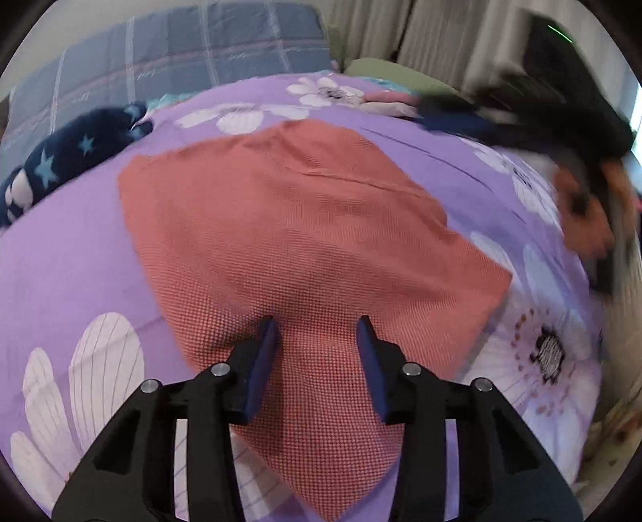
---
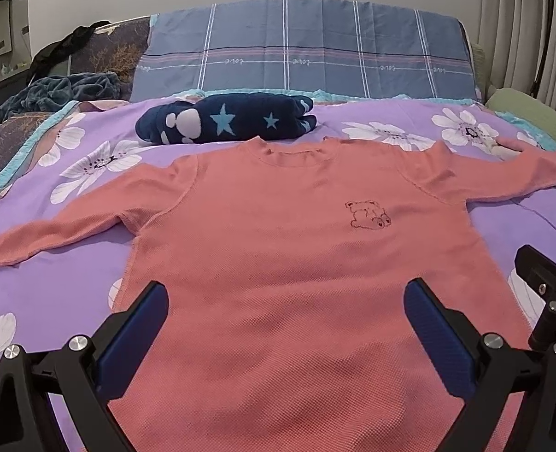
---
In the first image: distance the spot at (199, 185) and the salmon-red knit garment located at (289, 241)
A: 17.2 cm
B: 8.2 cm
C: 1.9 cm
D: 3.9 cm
B: 8.2 cm
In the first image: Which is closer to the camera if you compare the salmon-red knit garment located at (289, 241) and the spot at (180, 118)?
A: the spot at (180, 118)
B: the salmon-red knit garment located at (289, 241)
B: the salmon-red knit garment located at (289, 241)
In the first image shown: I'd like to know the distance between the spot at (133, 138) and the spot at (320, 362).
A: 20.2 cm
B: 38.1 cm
B: 38.1 cm
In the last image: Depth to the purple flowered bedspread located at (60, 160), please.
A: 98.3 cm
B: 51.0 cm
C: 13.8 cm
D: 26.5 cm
B: 51.0 cm
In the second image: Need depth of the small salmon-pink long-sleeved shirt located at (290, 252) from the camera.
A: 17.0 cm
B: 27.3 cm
B: 27.3 cm
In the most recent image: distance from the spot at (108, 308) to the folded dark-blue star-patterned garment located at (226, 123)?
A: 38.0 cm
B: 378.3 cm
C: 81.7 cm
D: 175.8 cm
A: 38.0 cm
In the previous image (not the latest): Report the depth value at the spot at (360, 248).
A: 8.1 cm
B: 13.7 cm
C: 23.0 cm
B: 13.7 cm
